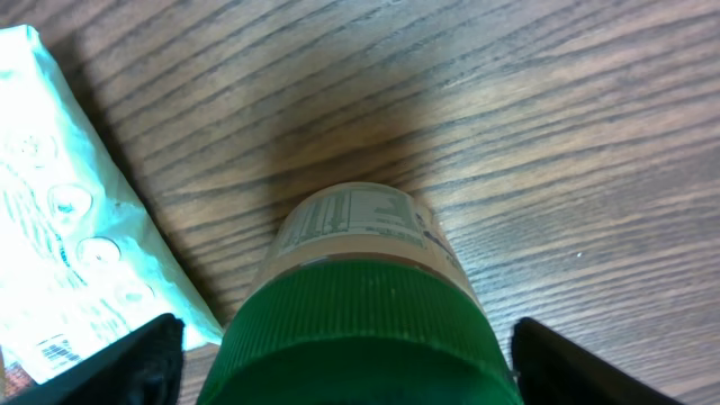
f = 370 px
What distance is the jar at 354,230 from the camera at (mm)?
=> roughly 89 millimetres
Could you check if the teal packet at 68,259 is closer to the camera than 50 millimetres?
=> no
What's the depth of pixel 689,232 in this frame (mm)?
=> roughly 142 millimetres
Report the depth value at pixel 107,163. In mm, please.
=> roughly 119 millimetres
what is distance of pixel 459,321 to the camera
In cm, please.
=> roughly 6.7 centimetres
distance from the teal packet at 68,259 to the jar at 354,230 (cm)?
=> roughly 9.9 centimetres
